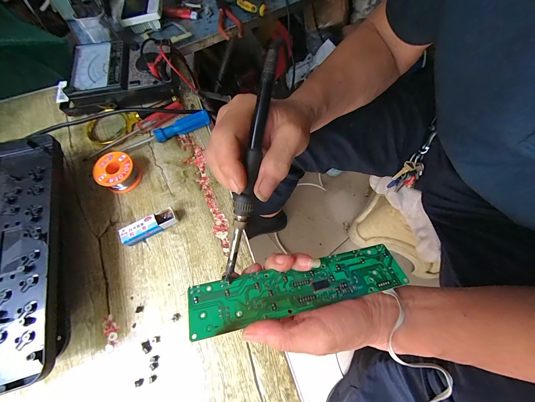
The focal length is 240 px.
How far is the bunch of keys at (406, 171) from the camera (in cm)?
47.4
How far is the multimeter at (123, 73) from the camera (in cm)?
40.1
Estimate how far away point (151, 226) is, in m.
0.309
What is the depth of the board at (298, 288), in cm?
22.6
